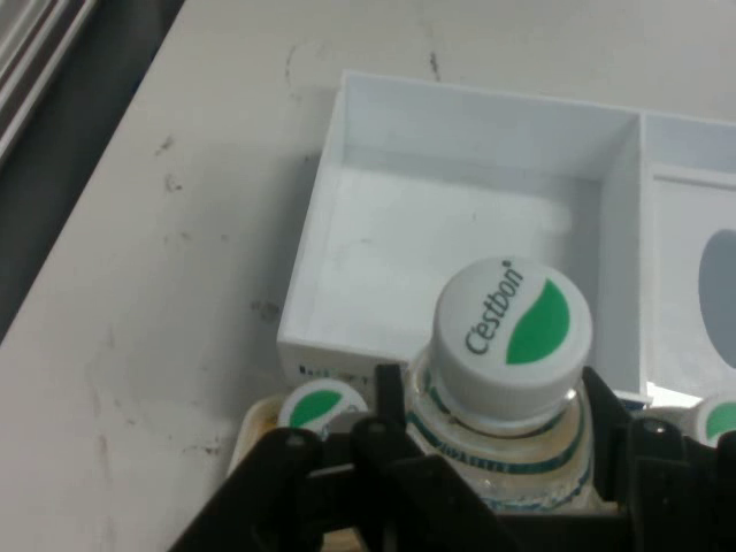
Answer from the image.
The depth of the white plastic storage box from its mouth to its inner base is 7.5 cm.
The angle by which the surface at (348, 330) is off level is 1°.
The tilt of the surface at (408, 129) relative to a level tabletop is 89°.
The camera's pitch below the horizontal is 63°.
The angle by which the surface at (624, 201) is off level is 89°.
